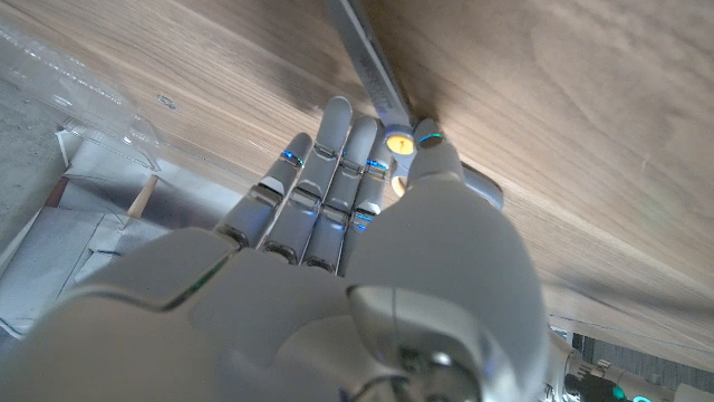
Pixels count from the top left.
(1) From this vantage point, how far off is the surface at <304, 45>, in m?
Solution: approximately 0.124 m
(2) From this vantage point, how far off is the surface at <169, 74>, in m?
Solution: approximately 0.210 m
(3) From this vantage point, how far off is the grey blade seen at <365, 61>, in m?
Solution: approximately 0.109 m
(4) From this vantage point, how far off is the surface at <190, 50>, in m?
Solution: approximately 0.167 m
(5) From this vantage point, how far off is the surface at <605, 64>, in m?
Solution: approximately 0.082 m
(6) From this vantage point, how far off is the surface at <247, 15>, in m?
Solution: approximately 0.121 m
